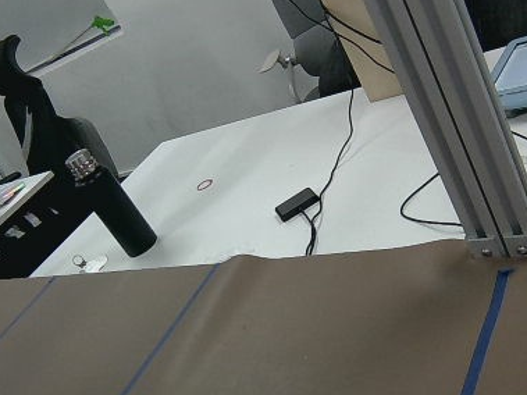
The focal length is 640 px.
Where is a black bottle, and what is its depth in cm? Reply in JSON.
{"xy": [99, 185], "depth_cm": 120.5}
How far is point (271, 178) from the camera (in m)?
1.264
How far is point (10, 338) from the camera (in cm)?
101.3
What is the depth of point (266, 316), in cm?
71.1
